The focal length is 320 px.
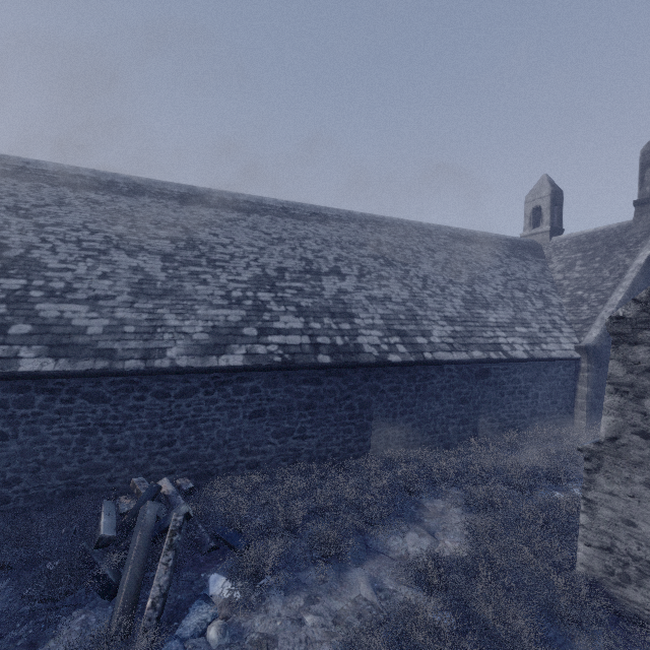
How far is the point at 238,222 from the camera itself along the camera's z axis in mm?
12164

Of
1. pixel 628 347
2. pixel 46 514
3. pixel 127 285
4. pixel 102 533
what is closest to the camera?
pixel 628 347

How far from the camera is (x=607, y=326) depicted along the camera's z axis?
4543mm

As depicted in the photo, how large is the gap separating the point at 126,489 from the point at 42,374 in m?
2.79

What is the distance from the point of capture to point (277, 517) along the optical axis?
5.86 m

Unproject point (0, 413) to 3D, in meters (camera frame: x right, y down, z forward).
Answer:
(-5.87, 1.61, 5.88)

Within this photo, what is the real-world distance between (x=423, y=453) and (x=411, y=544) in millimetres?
3207

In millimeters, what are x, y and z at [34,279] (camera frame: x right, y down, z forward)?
(-6655, -1034, 7434)

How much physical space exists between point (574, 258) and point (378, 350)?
14.0 meters

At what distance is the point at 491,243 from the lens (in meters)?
17.6

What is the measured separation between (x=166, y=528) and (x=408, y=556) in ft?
13.3

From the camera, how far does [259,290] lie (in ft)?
30.7

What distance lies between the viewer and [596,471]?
464 cm

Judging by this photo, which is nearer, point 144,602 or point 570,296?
point 144,602

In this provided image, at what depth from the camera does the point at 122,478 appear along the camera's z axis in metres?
6.61

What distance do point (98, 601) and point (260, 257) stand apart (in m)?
8.76

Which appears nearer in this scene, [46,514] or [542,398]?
[46,514]

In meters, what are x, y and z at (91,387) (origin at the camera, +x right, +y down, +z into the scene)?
(-4.57, 1.23, 6.38)

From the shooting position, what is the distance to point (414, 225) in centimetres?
1656

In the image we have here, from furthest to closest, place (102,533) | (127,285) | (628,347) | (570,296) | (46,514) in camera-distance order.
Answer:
(570,296), (127,285), (46,514), (102,533), (628,347)

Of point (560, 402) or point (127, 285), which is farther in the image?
point (560, 402)

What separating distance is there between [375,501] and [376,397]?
2724mm

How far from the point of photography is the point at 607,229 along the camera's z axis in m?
16.5
